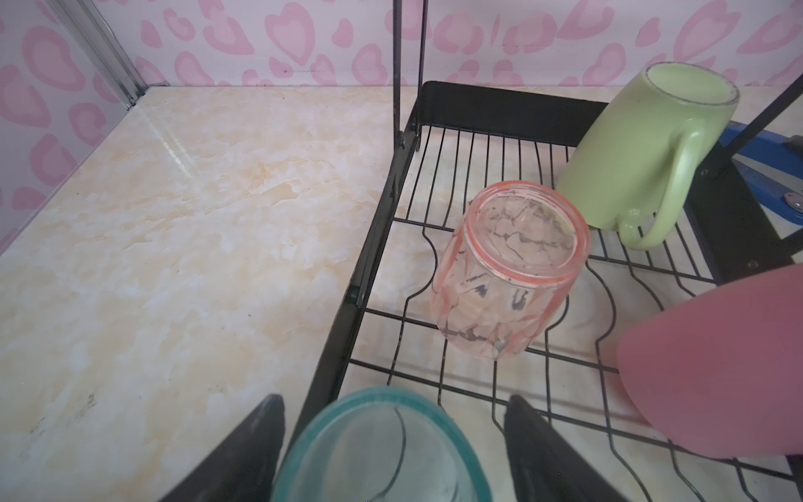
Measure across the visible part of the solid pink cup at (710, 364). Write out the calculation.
True size ~ 8.9 cm
Edges: (710, 291), (710, 456)
Size in pixels = 456 - 291 = 165 px
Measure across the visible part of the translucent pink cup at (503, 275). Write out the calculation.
True size ~ 11.1 cm
Edges: (462, 349), (551, 190)
Size in pixels = sqrt((551 - 462)**2 + (349 - 190)**2) = 182 px
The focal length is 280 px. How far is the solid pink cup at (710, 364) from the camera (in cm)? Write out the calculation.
Distance from the camera = focal length * true size / size in pixels = 280 * 8.9 / 165 = 15.1 cm
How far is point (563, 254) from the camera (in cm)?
14.1
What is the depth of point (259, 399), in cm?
20.9
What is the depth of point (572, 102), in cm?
29.1
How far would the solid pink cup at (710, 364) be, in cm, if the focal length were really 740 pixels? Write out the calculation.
Distance from the camera = focal length * true size / size in pixels = 740 * 8.9 / 165 = 39.9 cm
